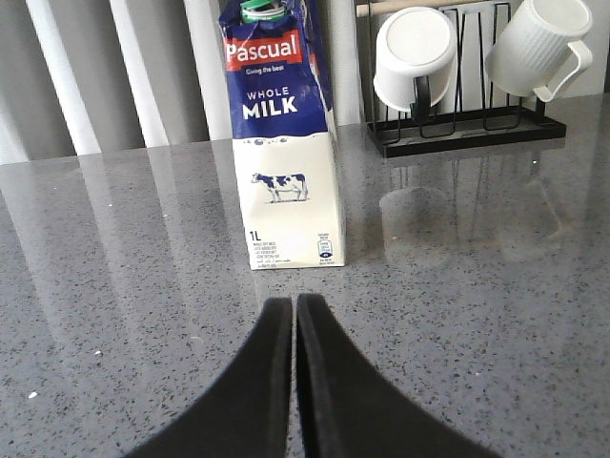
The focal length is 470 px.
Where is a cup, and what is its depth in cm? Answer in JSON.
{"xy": [547, 29], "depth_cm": 49.8}
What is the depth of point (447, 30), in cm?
51.0
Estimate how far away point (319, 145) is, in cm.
32.0
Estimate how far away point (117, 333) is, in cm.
31.7
